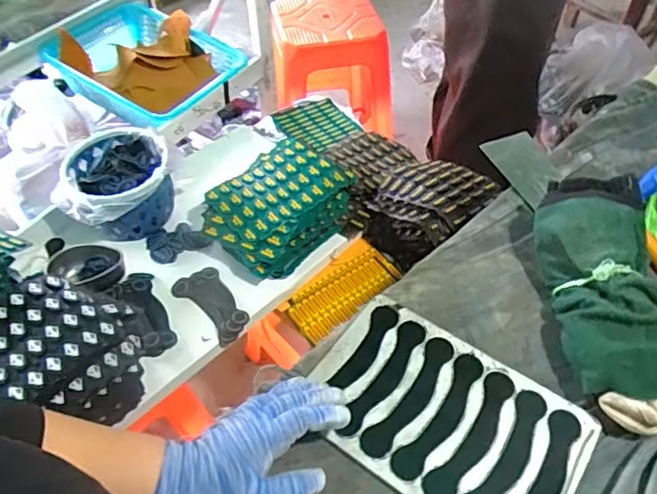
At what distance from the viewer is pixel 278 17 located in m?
1.627

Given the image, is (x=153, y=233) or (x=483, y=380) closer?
(x=483, y=380)

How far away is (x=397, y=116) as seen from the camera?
1973 millimetres

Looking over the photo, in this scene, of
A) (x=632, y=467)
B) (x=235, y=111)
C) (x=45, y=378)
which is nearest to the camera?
(x=632, y=467)

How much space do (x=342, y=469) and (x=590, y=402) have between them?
0.809 feet

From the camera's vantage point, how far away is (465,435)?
0.505 metres

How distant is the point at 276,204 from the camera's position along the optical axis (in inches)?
35.64

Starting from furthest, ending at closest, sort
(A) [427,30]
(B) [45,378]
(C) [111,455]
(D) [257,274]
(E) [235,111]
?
(A) [427,30]
(E) [235,111]
(D) [257,274]
(B) [45,378]
(C) [111,455]

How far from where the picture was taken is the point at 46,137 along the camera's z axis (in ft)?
4.267

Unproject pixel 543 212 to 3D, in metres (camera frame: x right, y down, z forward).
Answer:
(0.246, -0.039, 0.627)

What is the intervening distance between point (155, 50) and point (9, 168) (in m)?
1.035

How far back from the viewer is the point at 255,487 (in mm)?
431

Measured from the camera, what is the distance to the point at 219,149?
1.193 metres

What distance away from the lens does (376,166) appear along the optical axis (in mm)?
1053

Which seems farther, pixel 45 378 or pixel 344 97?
pixel 344 97

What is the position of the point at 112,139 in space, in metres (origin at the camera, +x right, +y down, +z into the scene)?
(-0.381, -0.189, 0.969)

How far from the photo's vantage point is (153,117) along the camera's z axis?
3.748ft

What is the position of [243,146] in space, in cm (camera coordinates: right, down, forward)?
(-18.7, -22.0, 120.0)

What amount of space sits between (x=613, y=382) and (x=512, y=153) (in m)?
0.351

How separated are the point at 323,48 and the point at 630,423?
4.243ft

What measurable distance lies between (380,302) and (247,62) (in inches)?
32.15

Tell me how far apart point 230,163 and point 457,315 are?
756 millimetres

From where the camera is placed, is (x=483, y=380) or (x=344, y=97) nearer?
(x=483, y=380)
